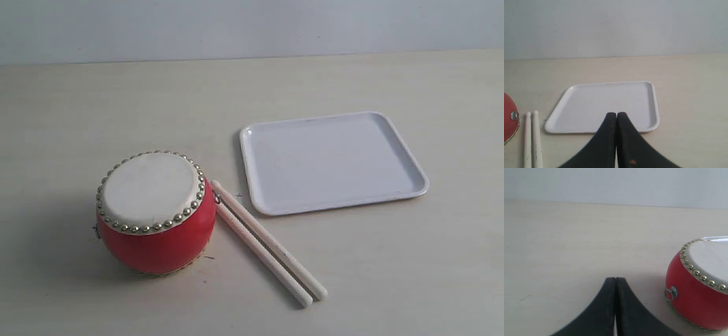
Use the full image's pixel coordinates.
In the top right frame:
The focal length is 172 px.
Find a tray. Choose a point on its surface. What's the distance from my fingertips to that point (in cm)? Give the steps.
Where the fingertips would meet: pixel (617, 125), depth ≈ 12.0 cm
Tray: pixel (566, 94), depth ≈ 50.9 cm
Ahead = object depth − fingertip depth = 50.9 − 12.0 = 38.9 cm
Right of the fingertips ≈ -14.3 cm
Down from the fingertips ≈ 1.8 cm
Straight-line distance = √(ahead² + right² + down²) = √(38.9² + (-14.3)² + 1.8²) = 41.5 cm
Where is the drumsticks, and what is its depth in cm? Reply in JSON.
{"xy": [537, 140], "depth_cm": 37.8}
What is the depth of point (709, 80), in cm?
49.1
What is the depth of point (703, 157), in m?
0.296
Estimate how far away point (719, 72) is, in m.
0.521
